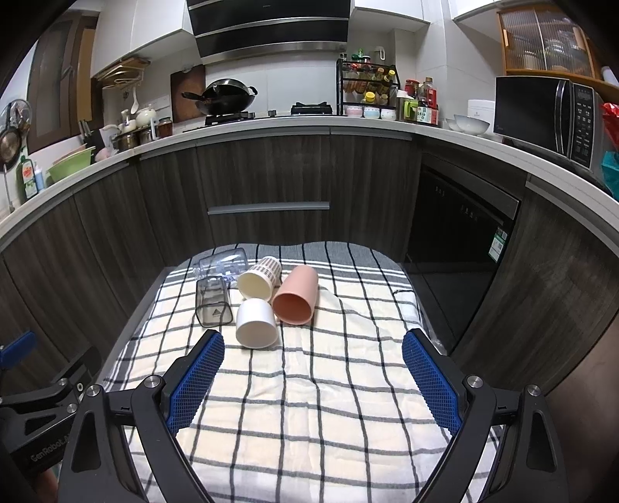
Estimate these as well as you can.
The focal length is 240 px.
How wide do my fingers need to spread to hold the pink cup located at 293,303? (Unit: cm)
6.8 cm
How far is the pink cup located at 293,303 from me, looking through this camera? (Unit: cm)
43.6 cm
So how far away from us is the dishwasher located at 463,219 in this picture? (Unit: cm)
64.8 cm
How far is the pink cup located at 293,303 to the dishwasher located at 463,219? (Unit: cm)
60.4 cm
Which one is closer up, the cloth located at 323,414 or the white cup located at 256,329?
the cloth
